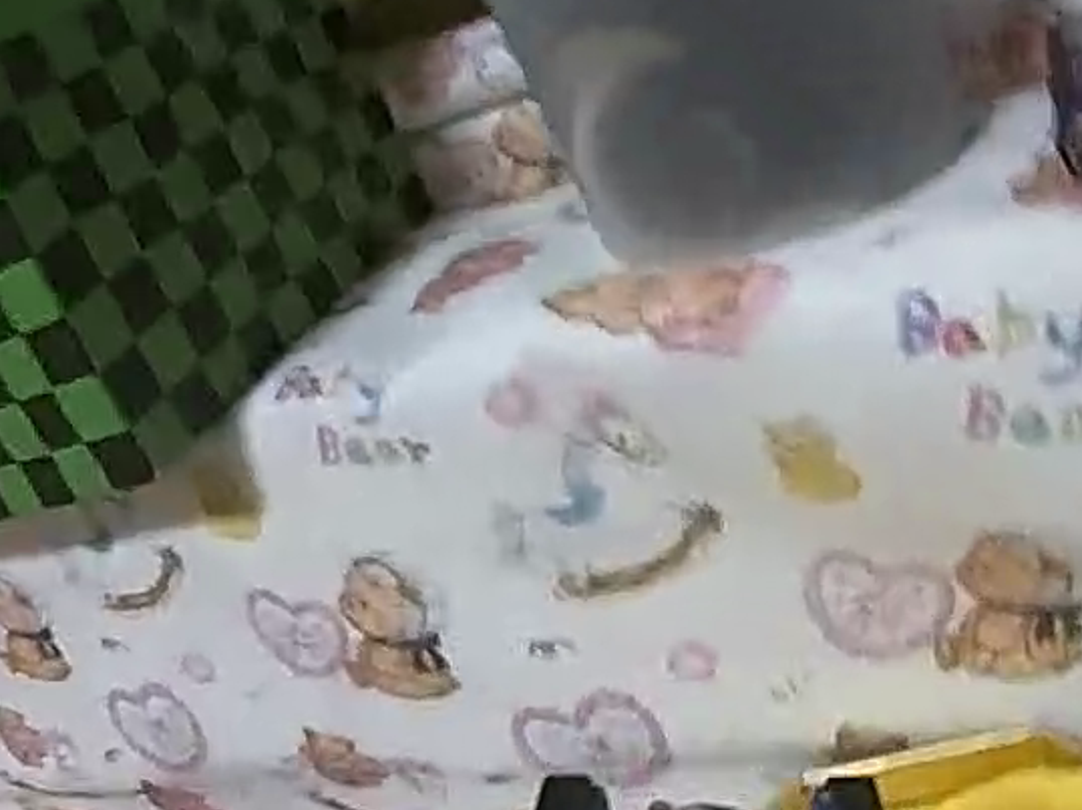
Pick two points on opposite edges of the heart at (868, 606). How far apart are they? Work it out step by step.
Real size ≈ 2.7 cm
Edge pixels: (805, 596), (946, 620)
Apparent size = √((946 - 805)² + (620 - 596)²) = 143 px
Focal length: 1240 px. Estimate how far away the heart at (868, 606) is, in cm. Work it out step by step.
Distance from the camera = focal length × real size / apparent size = 1240 × 2.7 / 143 = 23.4 cm
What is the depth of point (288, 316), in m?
0.27
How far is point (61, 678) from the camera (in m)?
0.31
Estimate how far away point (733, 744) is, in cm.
25.3
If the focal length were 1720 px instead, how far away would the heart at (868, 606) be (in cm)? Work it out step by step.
Distance from the camera = focal length × real size / apparent size = 1720 × 2.7 / 143 = 32.5 cm
